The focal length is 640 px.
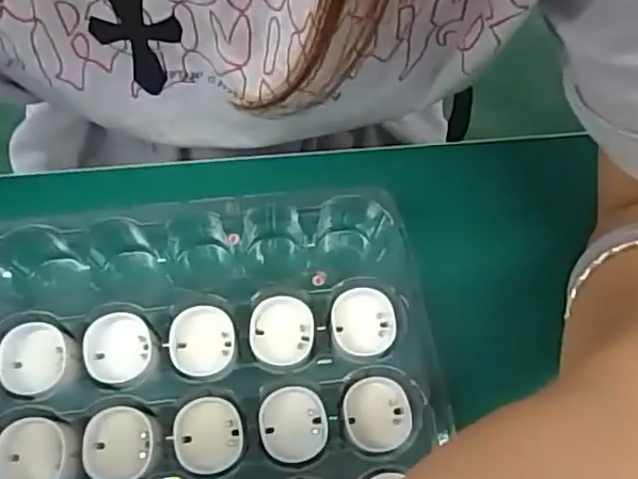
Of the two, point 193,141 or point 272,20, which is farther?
point 193,141

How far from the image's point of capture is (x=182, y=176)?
36.6cm

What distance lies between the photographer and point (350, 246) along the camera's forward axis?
0.34 meters

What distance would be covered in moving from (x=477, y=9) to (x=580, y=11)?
4.0 cm

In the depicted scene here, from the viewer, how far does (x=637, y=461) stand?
4.09 inches

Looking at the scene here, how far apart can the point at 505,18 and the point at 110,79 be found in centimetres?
18.1

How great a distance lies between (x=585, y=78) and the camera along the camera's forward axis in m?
0.25

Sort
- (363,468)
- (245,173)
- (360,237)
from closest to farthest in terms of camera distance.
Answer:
1. (363,468)
2. (360,237)
3. (245,173)

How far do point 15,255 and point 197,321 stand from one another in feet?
0.32

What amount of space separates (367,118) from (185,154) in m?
0.14

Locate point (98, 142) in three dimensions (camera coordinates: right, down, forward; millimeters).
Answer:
(-156, -69, 452)

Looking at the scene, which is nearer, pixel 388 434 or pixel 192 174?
pixel 388 434

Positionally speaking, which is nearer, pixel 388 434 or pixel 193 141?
pixel 388 434

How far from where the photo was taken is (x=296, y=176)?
1.203ft

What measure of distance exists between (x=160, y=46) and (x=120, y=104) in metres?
0.05

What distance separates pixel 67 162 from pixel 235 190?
0.18 m

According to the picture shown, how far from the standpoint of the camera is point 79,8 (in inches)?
10.42

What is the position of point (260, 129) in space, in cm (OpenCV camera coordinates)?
(-3.1, -5.9, 34.2)

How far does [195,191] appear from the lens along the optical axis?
14.34 inches

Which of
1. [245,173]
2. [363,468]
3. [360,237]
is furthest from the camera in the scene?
[245,173]

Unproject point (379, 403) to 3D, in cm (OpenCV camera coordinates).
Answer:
(2.7, 7.3, 28.6)

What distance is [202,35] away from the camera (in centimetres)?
28.3

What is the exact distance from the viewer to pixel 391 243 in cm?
30.7
